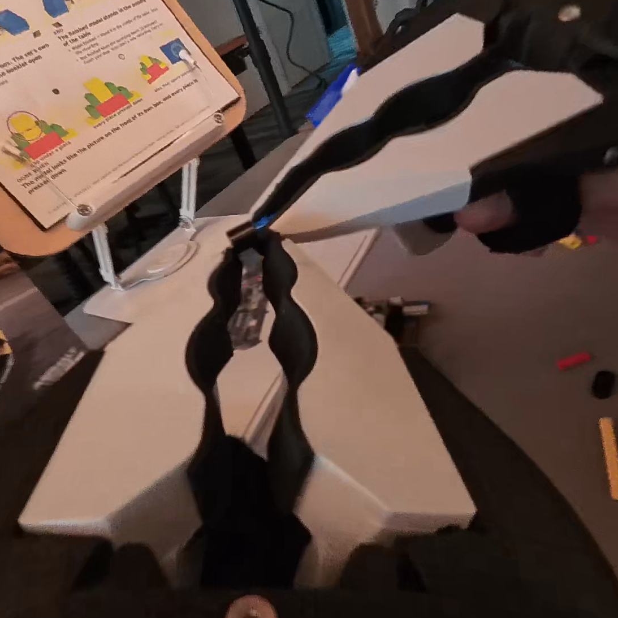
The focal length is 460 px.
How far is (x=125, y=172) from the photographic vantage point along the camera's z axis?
1.446ft

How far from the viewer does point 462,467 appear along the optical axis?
0.07 metres

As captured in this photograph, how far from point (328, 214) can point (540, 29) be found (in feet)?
0.30

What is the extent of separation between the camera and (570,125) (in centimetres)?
13.3

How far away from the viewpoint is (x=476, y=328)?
30.3 cm

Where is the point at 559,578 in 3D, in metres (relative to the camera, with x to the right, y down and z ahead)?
(0.031, 0.034, 0.062)

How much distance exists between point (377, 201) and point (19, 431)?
0.11 metres

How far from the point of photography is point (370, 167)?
14.1 centimetres

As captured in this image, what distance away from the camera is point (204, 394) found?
0.280 feet

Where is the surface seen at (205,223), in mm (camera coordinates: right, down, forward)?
(-156, -128, 657)

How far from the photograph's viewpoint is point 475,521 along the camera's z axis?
6.8 centimetres

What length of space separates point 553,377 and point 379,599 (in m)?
0.23

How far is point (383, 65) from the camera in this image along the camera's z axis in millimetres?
162

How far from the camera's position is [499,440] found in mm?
80

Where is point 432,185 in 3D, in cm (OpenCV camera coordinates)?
(3.5, -3.6, 13.7)
